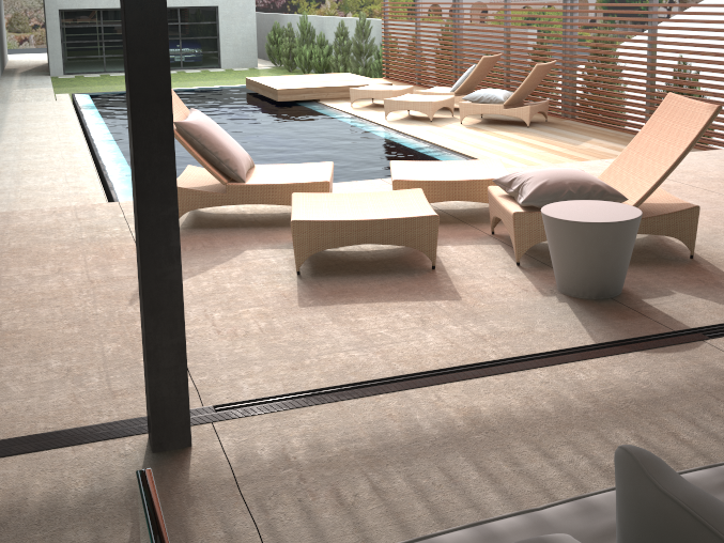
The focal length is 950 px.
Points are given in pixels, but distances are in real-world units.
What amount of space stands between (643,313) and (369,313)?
1232 millimetres

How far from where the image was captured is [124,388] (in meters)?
3.62

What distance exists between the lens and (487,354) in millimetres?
3855

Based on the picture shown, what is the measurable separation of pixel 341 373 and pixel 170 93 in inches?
54.6

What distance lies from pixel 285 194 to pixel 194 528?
11.2ft

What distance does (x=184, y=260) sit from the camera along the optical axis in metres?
5.29

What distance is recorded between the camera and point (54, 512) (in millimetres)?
2763

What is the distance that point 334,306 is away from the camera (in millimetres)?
4475

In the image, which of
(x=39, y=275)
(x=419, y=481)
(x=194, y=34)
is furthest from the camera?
(x=194, y=34)

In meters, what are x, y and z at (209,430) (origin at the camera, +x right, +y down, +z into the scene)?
(-0.51, 0.52, 3.23)

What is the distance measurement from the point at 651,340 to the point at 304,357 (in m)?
1.42

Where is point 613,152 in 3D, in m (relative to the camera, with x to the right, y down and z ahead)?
(2.72, -1.29, 10.12)

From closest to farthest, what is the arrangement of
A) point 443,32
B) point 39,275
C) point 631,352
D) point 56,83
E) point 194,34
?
1. point 631,352
2. point 39,275
3. point 443,32
4. point 56,83
5. point 194,34

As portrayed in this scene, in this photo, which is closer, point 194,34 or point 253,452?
point 253,452

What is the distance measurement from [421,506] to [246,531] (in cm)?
49

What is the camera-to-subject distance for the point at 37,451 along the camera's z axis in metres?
3.12

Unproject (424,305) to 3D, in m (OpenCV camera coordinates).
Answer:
(0.29, 0.15, 4.46)

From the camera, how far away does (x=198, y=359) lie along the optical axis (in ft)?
12.7

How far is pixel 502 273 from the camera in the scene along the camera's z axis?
492 centimetres

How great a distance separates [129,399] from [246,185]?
2.54 meters

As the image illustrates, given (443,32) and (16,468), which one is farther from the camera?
(443,32)

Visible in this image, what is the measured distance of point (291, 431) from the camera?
3204 millimetres

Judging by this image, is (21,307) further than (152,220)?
Yes
